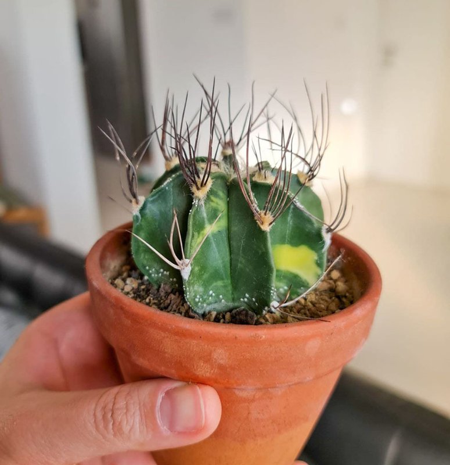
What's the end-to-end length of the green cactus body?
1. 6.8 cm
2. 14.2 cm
1
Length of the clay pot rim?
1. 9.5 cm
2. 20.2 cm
1
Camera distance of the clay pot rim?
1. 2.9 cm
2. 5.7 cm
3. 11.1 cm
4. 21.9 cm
4
